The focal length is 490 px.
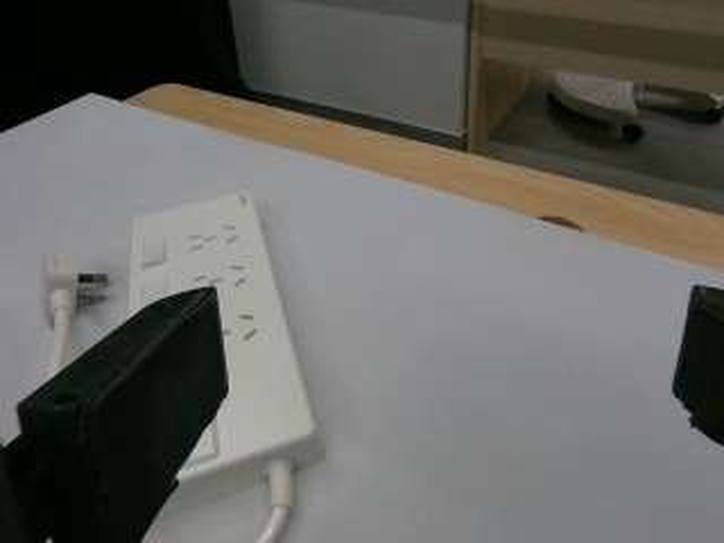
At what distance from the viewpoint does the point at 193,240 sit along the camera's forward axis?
0.338 meters

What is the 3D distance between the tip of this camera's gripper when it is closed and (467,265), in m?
0.224

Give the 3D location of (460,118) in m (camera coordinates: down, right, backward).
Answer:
(-0.470, 0.305, -1.492)

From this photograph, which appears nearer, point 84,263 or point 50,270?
point 50,270

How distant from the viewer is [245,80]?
1.827 metres

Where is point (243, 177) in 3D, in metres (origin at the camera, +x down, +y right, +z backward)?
(-0.082, -0.102, -0.439)

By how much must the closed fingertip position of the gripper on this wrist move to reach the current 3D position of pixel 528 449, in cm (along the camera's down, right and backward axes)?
(8.0, 6.2, -12.0)

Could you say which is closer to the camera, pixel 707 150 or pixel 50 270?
pixel 50 270

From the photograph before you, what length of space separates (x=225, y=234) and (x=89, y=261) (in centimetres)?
11.2

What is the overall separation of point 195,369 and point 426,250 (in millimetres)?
273

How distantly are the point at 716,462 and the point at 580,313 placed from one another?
10.3 centimetres

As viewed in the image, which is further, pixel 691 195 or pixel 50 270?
pixel 691 195

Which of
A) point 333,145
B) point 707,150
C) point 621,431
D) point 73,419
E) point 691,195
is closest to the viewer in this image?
point 73,419

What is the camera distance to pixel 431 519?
21.4cm

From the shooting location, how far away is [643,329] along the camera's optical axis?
10.81 inches

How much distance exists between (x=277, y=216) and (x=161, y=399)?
0.325 m

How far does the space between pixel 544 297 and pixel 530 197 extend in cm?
14.1

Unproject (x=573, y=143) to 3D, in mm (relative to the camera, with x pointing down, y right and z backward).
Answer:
(-425, 704, -1572)

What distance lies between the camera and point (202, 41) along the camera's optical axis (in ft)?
5.159

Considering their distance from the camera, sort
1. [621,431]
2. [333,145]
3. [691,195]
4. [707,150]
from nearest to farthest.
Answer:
1. [621,431]
2. [333,145]
3. [691,195]
4. [707,150]

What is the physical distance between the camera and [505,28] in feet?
4.227

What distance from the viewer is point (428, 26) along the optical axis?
53.94 inches

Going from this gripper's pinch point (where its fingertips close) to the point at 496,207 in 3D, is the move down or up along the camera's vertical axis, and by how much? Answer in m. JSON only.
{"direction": "up", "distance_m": 0.061}

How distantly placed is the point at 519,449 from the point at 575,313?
0.326 ft

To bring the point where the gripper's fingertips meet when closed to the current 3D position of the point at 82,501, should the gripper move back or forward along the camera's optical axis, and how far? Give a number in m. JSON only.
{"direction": "back", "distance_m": 0.048}

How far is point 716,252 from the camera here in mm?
338

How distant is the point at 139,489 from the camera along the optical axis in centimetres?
7.0
